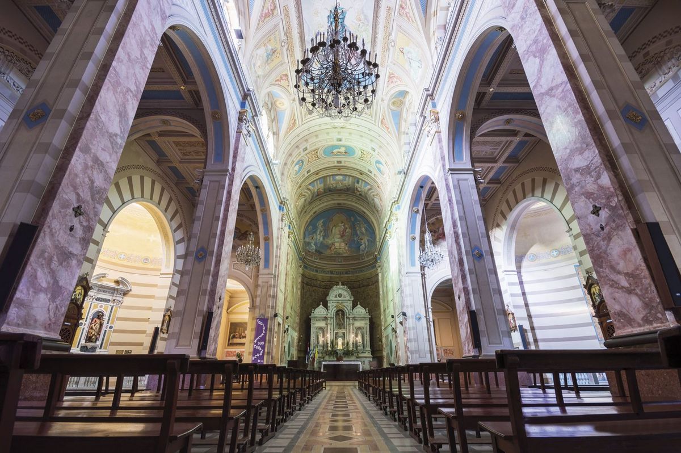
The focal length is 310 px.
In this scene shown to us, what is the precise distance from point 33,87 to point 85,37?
2.47ft

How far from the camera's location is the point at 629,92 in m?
3.30

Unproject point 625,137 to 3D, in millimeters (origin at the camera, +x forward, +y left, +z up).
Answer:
(3082, -2810, 881)

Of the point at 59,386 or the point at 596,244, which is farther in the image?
the point at 596,244

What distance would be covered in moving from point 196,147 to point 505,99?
913 cm

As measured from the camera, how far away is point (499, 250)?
11.5 metres

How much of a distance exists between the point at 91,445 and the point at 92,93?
3.22 metres

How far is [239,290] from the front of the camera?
18.8 metres

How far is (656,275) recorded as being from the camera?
265 centimetres

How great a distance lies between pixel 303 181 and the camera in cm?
1752

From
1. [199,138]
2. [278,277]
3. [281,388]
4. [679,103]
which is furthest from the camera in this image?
[278,277]

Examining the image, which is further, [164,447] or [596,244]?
[596,244]

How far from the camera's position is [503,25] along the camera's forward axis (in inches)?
202

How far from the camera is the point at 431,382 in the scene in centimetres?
855

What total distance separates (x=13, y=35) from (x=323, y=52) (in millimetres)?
5652

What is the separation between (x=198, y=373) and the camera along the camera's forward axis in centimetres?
248

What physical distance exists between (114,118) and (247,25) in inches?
252

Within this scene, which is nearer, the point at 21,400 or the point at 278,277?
the point at 21,400

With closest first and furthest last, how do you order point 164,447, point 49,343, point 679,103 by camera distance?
point 164,447 → point 49,343 → point 679,103

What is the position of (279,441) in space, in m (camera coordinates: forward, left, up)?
(3.26, 0.64, -2.24)

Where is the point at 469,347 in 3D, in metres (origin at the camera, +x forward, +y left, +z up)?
(6.04, -2.48, -2.34)

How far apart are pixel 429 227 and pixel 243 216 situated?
343 inches

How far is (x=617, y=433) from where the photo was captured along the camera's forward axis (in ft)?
4.40
